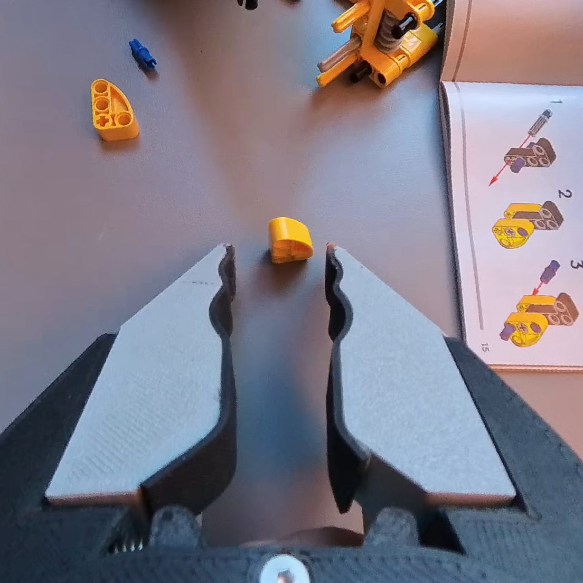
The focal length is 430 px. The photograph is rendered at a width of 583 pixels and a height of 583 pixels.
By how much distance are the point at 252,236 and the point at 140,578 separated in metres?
0.12

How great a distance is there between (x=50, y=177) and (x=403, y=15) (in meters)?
0.15

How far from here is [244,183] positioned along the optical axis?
0.550ft

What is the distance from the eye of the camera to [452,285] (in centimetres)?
16.1

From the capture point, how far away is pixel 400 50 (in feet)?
0.59

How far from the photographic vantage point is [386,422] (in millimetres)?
75

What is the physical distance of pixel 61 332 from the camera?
148 mm

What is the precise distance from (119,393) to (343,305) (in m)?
0.06

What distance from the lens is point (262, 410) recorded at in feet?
0.48

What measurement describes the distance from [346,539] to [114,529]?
100 millimetres

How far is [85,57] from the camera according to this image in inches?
7.05

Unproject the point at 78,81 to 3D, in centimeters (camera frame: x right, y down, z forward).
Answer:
(-8.9, -8.8, 17.6)

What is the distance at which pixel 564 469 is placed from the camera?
0.223 feet

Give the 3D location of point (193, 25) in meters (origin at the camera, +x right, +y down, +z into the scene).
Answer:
(-0.043, -0.117, 0.186)

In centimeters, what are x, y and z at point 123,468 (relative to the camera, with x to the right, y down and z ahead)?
(-2.6, 2.8, 6.6)

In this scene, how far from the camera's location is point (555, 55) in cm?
17.8
